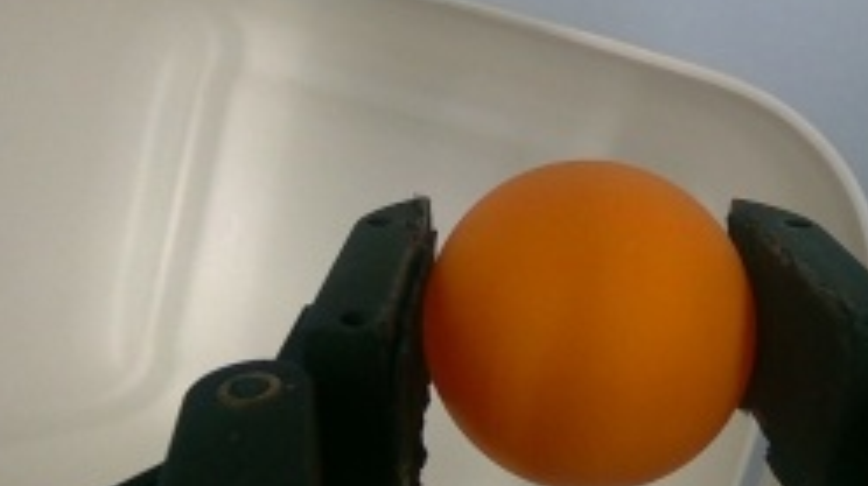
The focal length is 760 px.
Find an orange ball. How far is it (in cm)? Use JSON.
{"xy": [589, 326], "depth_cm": 8.0}
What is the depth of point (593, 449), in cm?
8.1
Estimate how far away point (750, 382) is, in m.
0.091
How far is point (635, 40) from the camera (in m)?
0.266
